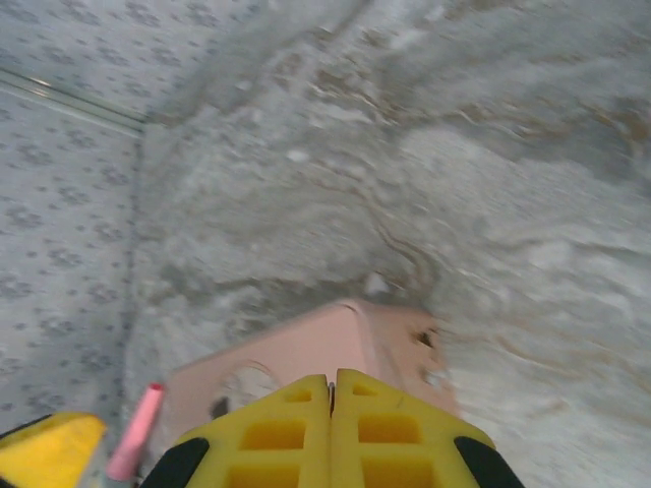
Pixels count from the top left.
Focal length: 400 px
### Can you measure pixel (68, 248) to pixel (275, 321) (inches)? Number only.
19.1

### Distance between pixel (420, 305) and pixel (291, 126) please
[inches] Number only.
10.2

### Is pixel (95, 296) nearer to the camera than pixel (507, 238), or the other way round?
pixel (507, 238)

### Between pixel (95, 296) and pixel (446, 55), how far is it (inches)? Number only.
26.6

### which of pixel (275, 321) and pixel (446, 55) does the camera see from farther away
pixel (275, 321)

